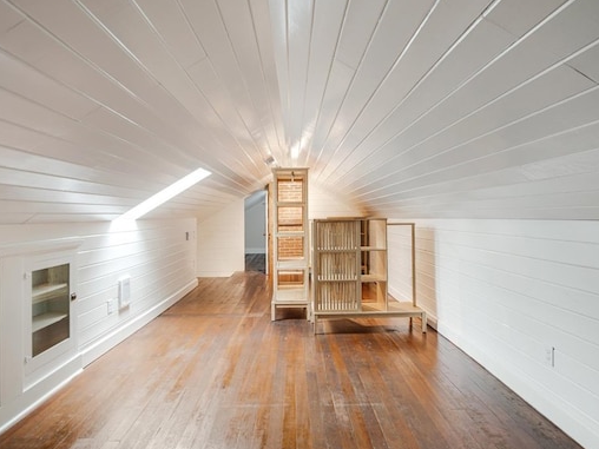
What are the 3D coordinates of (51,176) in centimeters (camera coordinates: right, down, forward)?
(-128, -25, 168)

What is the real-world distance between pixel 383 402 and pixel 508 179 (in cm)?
158

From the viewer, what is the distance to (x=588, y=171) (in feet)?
4.44

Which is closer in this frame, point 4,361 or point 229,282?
point 4,361

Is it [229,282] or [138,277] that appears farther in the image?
[229,282]

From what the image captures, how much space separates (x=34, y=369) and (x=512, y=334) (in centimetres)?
330

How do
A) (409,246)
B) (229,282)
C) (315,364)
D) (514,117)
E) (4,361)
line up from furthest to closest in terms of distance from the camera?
(229,282) → (409,246) → (315,364) → (4,361) → (514,117)

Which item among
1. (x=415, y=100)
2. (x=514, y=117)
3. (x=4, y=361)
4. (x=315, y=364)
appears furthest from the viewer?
(x=315, y=364)

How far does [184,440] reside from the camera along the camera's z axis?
188 cm

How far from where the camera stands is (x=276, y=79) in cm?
168

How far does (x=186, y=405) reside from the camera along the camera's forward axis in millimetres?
2213

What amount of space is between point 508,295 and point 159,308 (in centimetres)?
378

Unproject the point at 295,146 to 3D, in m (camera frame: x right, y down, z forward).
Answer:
(-0.05, -0.75, 3.27)

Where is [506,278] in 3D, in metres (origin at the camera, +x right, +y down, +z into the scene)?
(1.51, 0.40, 2.61)

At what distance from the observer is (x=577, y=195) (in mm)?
1600

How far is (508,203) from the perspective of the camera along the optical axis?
7.06ft

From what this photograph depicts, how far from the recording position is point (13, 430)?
1.91m

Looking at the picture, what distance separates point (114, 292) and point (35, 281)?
1038 millimetres

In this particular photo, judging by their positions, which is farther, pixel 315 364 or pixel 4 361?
pixel 315 364

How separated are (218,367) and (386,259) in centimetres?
204

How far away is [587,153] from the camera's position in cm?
124

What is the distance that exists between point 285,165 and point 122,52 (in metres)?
3.52

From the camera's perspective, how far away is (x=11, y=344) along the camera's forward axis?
6.42ft
